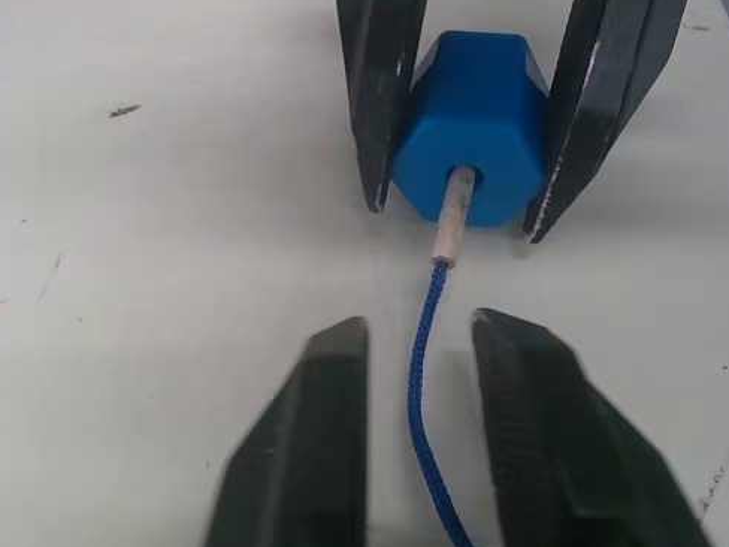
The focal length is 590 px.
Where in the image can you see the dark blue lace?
[417, 371]

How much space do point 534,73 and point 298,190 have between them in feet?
0.182

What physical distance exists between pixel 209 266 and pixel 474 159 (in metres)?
0.058

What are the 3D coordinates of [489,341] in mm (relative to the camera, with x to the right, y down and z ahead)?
(18, 10, 87)

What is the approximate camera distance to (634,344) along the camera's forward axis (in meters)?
0.112

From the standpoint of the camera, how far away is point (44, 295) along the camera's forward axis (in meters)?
0.122

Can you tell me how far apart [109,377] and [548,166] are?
3.59 inches

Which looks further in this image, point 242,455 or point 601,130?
point 601,130

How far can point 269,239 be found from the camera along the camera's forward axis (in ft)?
0.413

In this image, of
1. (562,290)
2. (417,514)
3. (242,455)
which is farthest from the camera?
(562,290)

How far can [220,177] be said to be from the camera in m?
0.136

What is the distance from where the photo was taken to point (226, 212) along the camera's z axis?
13.0cm

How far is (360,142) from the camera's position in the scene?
0.361 feet

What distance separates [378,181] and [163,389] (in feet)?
0.184

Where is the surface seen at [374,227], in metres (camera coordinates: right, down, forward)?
(0.002, -0.010, 0.127)

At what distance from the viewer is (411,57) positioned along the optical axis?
106mm

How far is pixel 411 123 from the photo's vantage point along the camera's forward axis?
10.9 centimetres

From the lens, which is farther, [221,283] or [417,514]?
[221,283]
